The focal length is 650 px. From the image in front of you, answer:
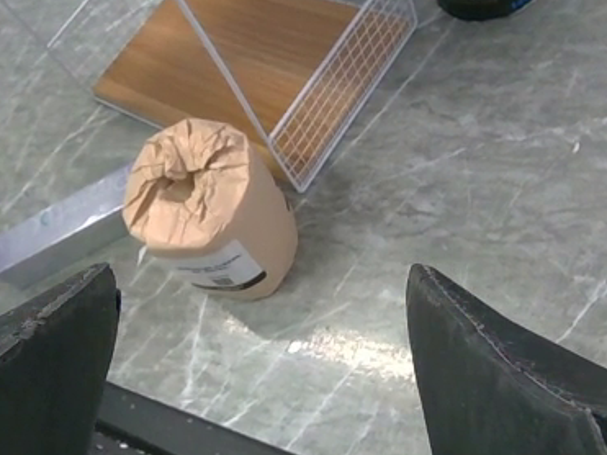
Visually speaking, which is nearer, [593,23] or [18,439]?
[18,439]

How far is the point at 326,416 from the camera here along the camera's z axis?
469mm

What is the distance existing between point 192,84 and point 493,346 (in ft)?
1.930

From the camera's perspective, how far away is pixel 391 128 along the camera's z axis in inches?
21.91

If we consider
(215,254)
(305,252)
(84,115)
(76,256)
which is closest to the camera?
(215,254)

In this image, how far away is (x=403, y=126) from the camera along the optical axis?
21.82 inches

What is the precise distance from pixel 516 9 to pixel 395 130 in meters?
0.153

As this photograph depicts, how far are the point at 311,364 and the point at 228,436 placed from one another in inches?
3.27

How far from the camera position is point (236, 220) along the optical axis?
0.438m

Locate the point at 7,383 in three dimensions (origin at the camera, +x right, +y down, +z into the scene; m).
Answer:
(-0.042, 0.022, 0.090)

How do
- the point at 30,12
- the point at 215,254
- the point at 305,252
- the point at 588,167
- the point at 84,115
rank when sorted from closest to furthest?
1. the point at 215,254
2. the point at 588,167
3. the point at 305,252
4. the point at 84,115
5. the point at 30,12

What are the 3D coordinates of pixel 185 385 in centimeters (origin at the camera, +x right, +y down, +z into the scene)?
(-9.4, 12.6, 51.6)

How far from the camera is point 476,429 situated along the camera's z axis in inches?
3.78

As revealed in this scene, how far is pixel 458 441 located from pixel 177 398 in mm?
438

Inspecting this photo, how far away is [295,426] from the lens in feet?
1.552

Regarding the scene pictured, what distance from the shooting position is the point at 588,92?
0.511m

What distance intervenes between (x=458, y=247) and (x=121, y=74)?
41.1 cm

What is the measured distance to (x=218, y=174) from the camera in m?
0.447

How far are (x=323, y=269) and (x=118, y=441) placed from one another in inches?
8.42

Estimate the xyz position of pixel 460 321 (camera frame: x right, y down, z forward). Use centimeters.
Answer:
(2.5, 1.5, 10.6)

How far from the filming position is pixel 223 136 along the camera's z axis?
456 millimetres

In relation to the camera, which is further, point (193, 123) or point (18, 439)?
point (193, 123)
